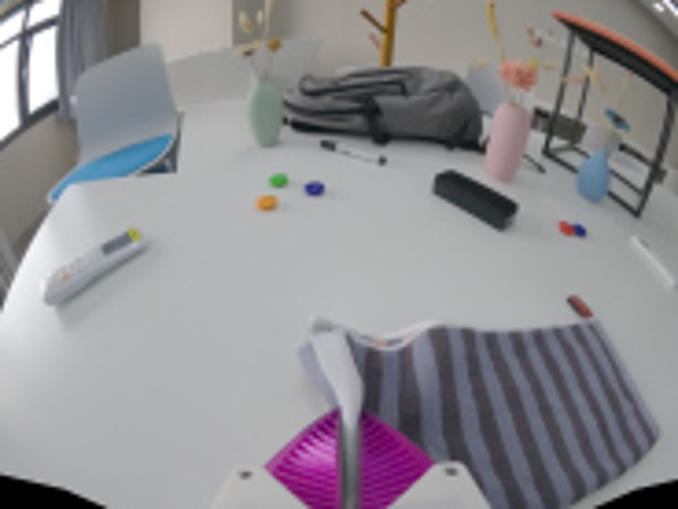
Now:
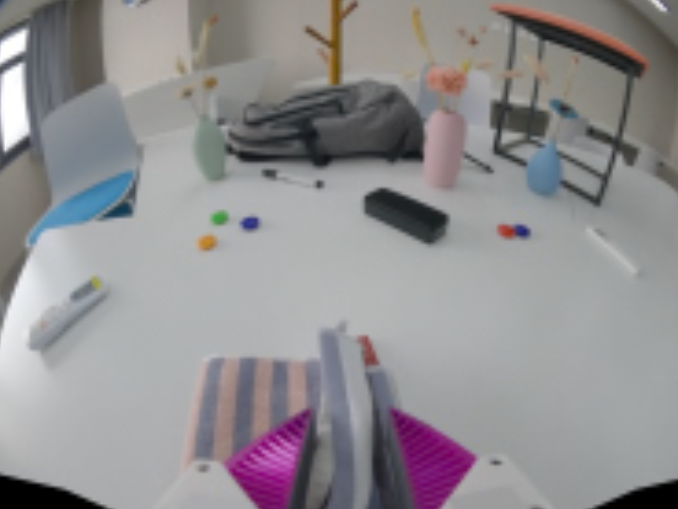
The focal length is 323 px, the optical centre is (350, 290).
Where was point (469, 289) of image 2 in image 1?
[540, 279]
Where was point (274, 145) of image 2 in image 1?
[332, 118]
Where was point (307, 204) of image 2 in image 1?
[372, 177]
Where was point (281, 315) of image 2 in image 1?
[356, 284]
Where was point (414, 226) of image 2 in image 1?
[488, 211]
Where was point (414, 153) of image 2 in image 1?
[472, 143]
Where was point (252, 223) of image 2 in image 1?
[316, 188]
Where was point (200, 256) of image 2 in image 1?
[257, 216]
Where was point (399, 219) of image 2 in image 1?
[470, 202]
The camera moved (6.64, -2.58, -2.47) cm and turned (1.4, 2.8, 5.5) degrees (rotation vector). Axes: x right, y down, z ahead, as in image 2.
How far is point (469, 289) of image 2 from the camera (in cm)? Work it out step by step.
Same point in image 1: (540, 279)
Lens distortion: too large to triangulate
Estimated depth ≈ 38.9 cm
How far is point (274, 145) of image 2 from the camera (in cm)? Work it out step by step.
Same point in image 1: (332, 118)
Lens distortion: too large to triangulate
Estimated depth ≈ 65.4 cm
